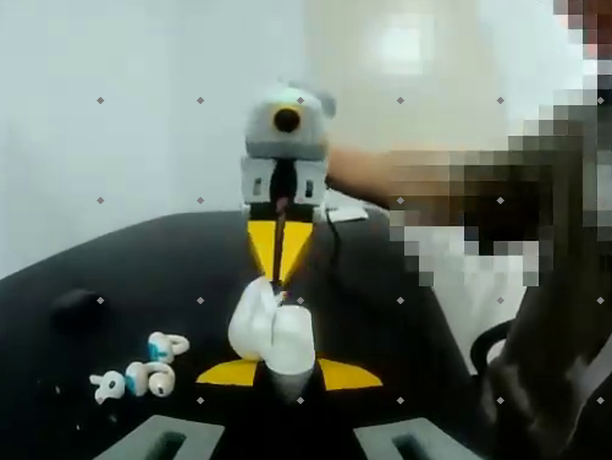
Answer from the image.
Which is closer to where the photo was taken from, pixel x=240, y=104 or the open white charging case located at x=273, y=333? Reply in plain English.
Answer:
It looks like the open white charging case located at x=273, y=333 is nearer.
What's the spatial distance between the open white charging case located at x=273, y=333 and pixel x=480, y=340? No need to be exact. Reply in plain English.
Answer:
Just about 44 cm.
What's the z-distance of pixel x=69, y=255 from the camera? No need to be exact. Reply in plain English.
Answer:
Maybe 35 cm.
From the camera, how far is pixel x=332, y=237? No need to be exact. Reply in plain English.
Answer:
It's roughly 39 cm from the lens.
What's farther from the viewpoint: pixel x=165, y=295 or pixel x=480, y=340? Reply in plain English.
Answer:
Pixel x=480, y=340 is more distant.
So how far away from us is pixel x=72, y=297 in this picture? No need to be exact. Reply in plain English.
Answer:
That's 15 cm.
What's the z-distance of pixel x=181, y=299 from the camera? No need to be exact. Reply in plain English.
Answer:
About 21 cm.
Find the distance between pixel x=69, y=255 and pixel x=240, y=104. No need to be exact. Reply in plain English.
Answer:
About 58 cm.
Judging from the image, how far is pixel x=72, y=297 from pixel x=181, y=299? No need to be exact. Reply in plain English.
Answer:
About 11 cm, straight-line.
